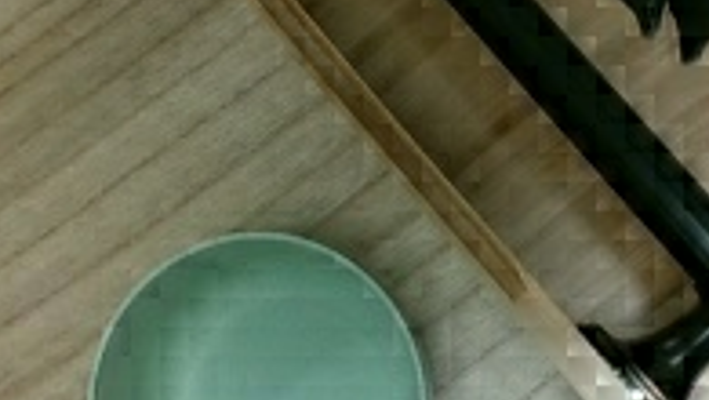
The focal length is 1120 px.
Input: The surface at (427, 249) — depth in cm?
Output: 41.2 cm.
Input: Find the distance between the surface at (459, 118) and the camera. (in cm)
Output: 42.4 cm.
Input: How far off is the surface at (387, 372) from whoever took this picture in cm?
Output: 40.0 cm.
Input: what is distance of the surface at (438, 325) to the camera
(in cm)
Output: 40.7 cm.
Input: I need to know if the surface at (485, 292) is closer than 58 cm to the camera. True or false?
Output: True.
